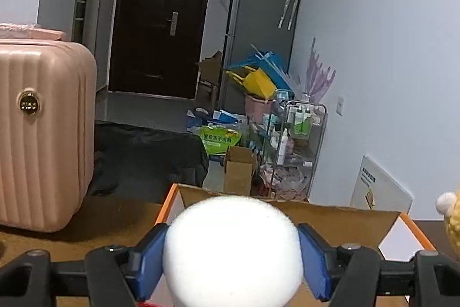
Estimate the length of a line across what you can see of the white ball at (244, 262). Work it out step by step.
Physical span ≈ 5.2 cm
Edge pixels: (163, 262), (301, 262)
Apparent span = 301 - 163 = 138 px
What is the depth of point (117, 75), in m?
4.588
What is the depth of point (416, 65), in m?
1.164
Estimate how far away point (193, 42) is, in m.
4.557
